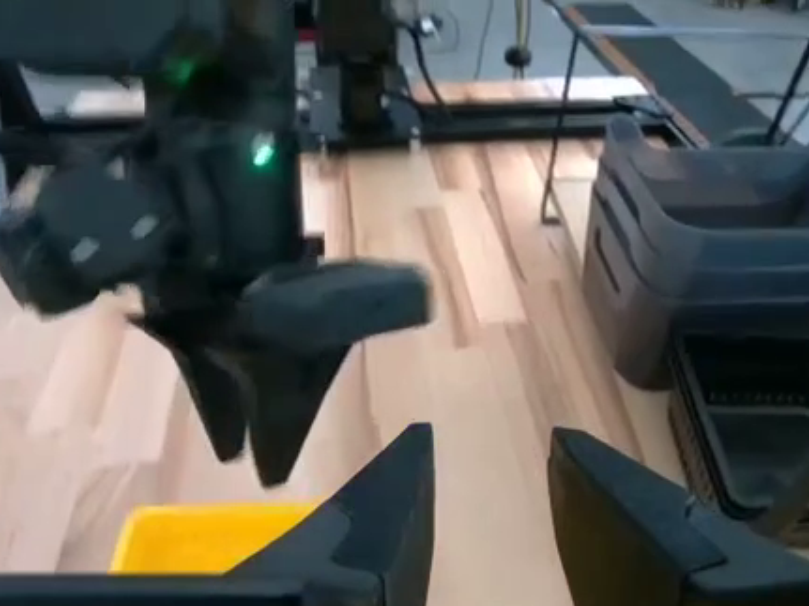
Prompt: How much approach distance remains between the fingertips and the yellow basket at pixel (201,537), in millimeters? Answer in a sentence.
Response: The gripper's remaining advance to be level with the yellow basket at pixel (201,537) is 145 millimeters.

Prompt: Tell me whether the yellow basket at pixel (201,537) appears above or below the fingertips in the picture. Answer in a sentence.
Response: The yellow basket at pixel (201,537) appears below the fingertips in the picture.

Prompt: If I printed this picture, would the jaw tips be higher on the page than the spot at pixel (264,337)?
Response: No.

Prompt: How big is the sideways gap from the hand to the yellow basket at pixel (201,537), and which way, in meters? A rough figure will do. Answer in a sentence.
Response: To line the gripper up with the yellow basket at pixel (201,537), it needs to move 0.13 meters left.

